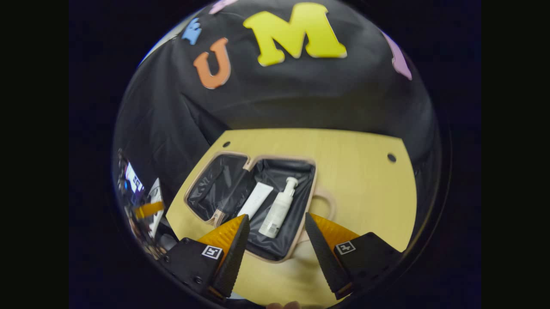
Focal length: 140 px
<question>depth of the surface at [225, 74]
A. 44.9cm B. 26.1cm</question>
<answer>A. 44.9cm</answer>
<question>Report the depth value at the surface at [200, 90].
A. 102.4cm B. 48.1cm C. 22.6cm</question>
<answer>B. 48.1cm</answer>
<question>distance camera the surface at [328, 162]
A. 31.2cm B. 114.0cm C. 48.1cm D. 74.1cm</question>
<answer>C. 48.1cm</answer>
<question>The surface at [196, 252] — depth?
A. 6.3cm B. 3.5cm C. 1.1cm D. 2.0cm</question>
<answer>A. 6.3cm</answer>
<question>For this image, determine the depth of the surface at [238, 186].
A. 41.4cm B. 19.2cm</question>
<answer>A. 41.4cm</answer>
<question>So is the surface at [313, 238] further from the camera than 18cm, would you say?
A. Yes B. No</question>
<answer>B. No</answer>
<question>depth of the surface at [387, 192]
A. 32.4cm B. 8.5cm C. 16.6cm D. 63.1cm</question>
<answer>A. 32.4cm</answer>
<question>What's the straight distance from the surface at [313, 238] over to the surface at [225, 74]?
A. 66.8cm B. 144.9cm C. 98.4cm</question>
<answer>A. 66.8cm</answer>
